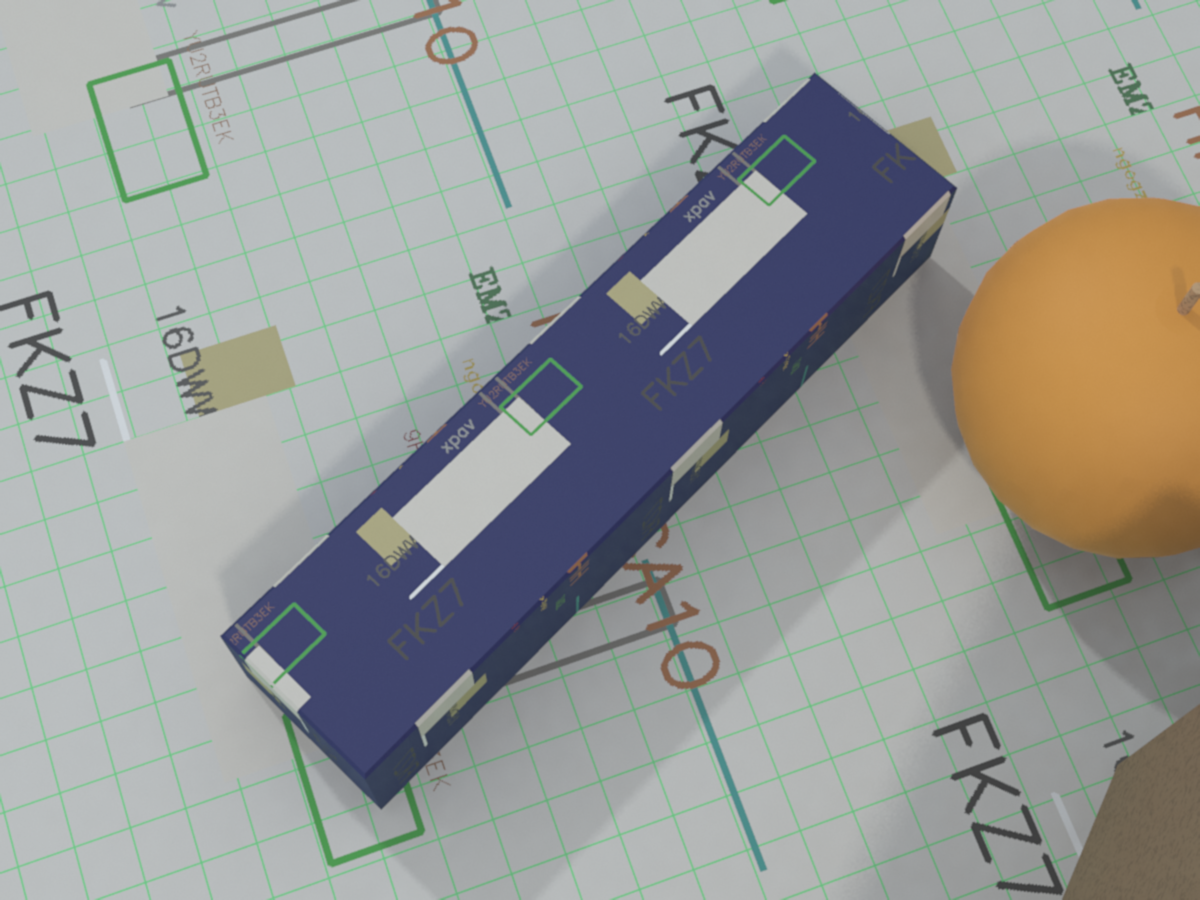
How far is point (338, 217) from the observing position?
0.48 metres

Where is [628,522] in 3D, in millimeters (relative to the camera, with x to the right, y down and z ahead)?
(6, 15, 418)

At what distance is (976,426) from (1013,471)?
13 mm

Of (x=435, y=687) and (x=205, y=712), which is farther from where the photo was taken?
(x=205, y=712)

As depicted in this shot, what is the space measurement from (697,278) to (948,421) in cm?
7.3

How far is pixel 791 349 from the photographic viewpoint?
42.7 cm

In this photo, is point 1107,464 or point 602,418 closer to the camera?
point 1107,464

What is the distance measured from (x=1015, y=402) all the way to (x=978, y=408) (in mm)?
12

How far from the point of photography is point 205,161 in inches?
18.95

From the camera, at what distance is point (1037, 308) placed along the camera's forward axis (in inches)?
15.80

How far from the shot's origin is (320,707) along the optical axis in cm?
39.8

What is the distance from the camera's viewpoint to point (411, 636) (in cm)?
40.3

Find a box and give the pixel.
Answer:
(590, 439)

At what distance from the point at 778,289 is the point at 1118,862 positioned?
14.0 centimetres

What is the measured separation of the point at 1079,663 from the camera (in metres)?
0.44

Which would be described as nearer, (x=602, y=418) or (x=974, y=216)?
(x=602, y=418)

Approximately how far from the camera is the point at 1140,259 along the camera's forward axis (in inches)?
15.65

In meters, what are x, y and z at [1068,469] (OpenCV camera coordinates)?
(0.095, 0.004, 0.399)
